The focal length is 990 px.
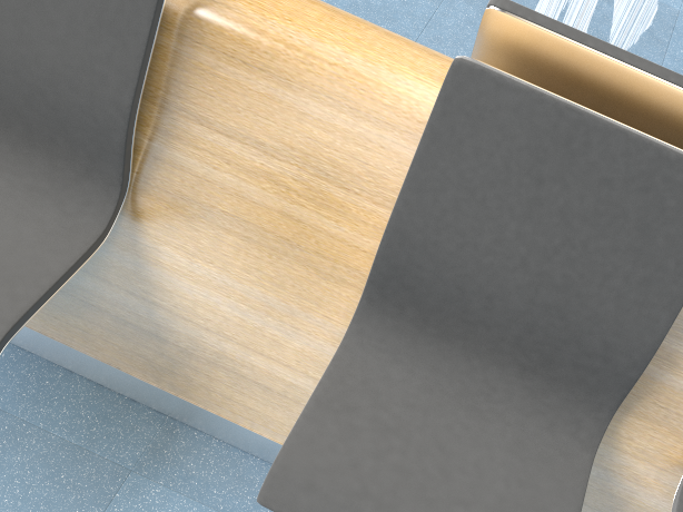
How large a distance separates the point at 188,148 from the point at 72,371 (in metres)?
0.58

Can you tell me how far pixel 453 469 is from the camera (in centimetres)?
161

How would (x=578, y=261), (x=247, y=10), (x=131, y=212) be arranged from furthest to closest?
(x=131, y=212), (x=247, y=10), (x=578, y=261)

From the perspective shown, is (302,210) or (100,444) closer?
(302,210)

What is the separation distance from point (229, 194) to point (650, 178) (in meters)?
0.74

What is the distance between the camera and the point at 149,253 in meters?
1.89

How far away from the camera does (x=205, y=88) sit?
1722 millimetres

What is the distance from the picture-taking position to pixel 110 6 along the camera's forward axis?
5.38 ft

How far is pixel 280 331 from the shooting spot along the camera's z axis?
1.87 metres

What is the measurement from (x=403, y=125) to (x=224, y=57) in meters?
0.32

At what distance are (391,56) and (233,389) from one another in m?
0.73

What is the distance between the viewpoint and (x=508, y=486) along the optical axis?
1609mm

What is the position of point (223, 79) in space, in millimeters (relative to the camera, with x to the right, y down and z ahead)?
(-199, -298, 1705)

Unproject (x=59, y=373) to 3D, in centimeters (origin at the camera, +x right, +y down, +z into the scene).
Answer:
(-57, 24, 205)

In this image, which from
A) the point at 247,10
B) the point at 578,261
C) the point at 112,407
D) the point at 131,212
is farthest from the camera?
the point at 112,407

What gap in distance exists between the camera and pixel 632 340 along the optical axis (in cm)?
159

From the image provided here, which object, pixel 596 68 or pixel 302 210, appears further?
pixel 302 210

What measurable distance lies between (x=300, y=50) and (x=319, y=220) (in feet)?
0.97

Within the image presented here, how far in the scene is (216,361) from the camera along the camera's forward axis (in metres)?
1.95

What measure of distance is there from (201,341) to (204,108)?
466 millimetres

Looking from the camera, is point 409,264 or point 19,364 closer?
point 409,264

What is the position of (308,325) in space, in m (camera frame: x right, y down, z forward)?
(-0.06, 0.13, 1.85)

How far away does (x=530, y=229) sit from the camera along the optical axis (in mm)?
1569
